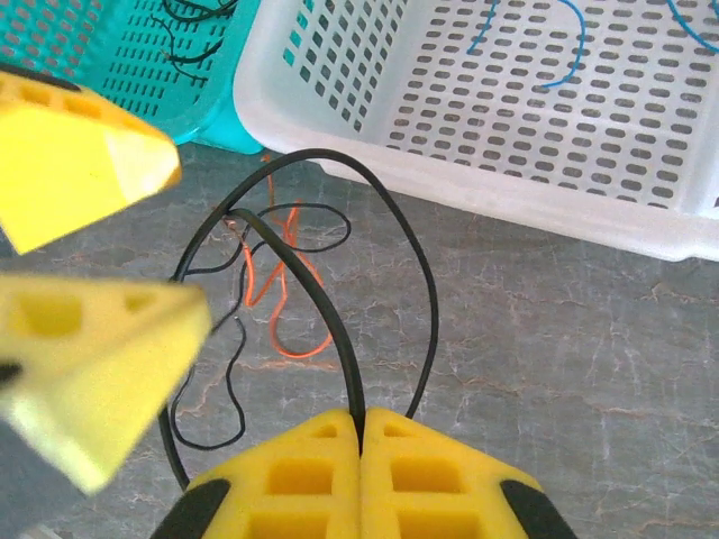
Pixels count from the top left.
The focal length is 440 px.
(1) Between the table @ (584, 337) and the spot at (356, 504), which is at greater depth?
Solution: Farther: the table @ (584, 337)
